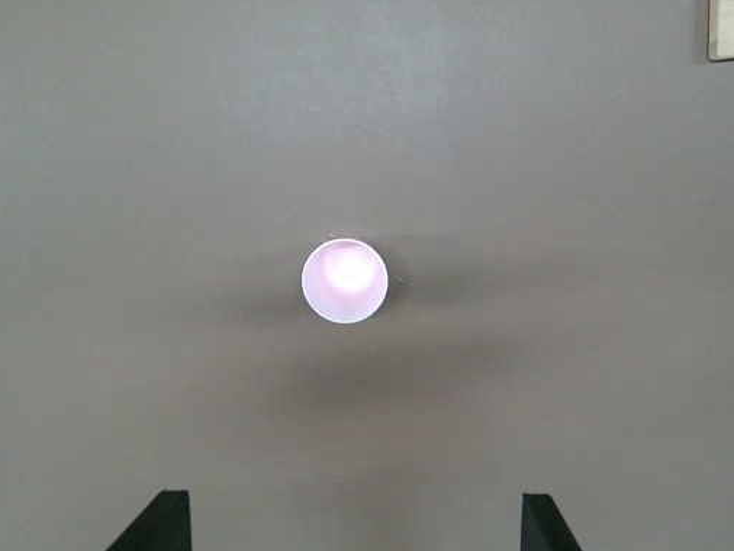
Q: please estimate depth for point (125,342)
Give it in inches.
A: It's roughly 23.9 in from the lens.
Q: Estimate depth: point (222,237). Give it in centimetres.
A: Estimated at 57.7 cm.
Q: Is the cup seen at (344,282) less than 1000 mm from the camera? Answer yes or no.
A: Yes
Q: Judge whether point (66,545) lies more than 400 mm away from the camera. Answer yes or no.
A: Yes
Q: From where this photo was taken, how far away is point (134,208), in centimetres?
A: It's 57.4 cm away.
